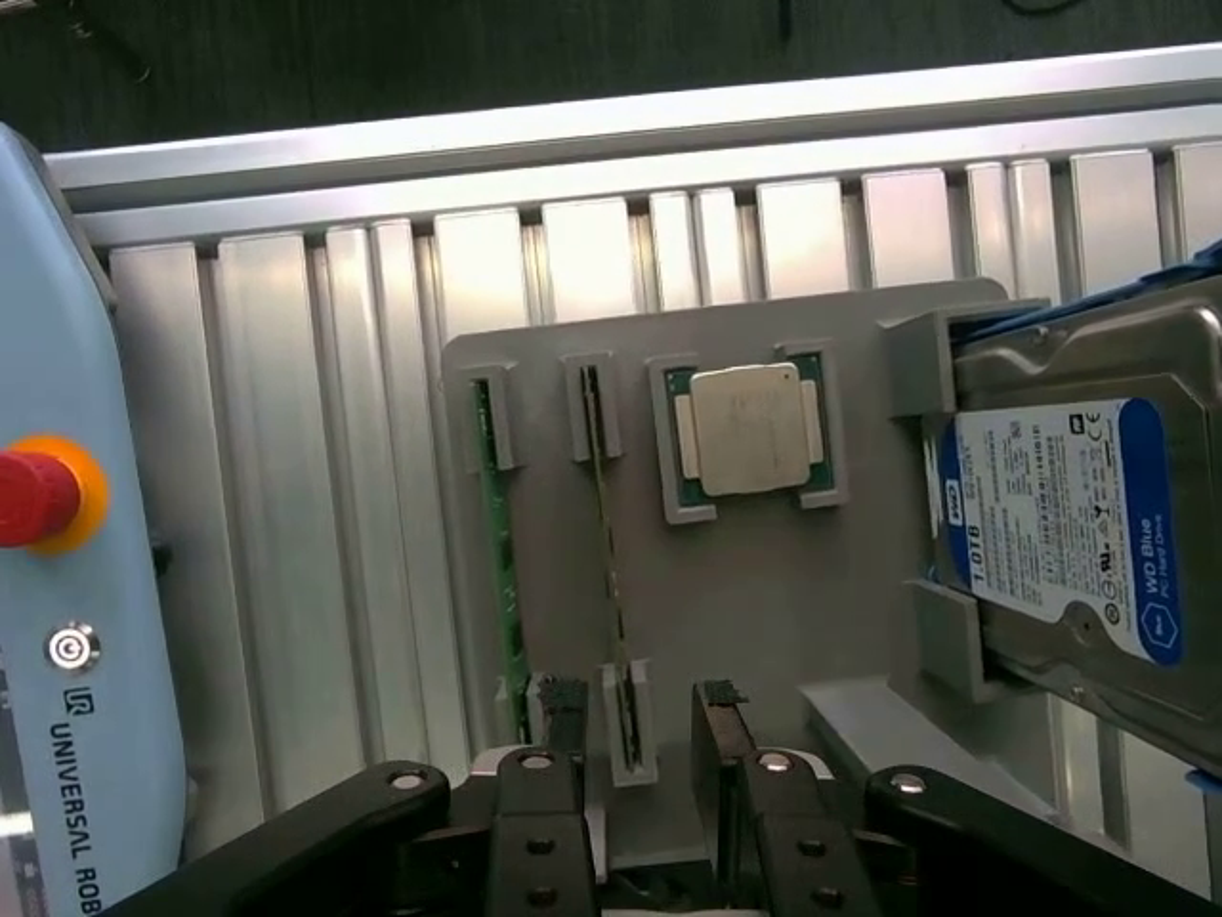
Right or left: which way would the red stop button need to move to be horizontally centred in the frame?
right
Is the square silver processor too wide relative to a 6.7 cm gripper opening?
No
In relation to the square silver processor, is the red stop button right or left in the image?
left
